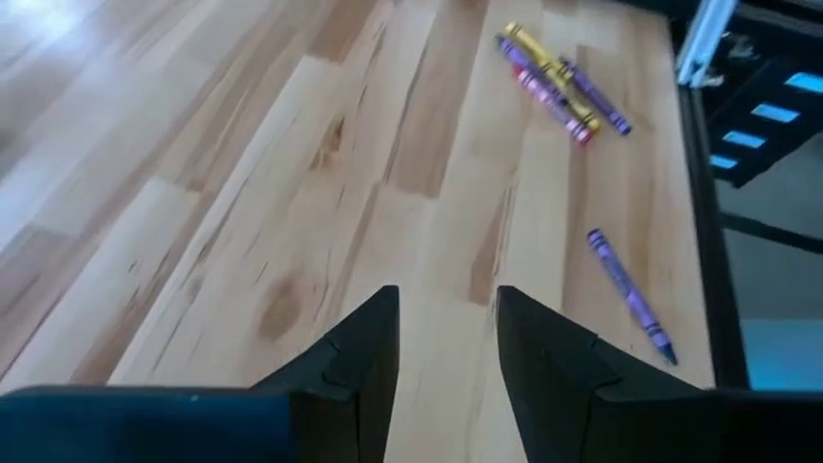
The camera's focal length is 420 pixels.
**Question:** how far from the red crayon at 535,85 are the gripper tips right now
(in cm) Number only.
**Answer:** 28.5

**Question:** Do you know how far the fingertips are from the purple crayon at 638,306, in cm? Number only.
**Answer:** 19.3

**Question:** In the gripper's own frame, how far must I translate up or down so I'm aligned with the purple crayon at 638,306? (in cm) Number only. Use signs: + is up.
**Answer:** -7.2

